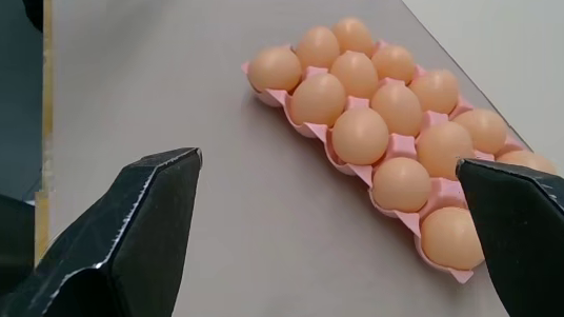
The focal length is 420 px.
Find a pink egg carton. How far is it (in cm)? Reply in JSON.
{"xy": [445, 191], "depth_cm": 27.8}
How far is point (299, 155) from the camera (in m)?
0.32
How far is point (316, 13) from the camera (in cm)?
45.6
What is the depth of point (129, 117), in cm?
31.1
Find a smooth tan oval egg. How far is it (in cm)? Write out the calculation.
Location: (449, 240)
Edge pixels: (439, 210), (459, 269)
Span in pixels = √((459 - 439)² + (269 - 210)²) = 62 px
Actual span ≈ 3.7 cm
Depth = focal length × actual span / span in pixels = 420 × 3.7 / 62 = 25.1 cm
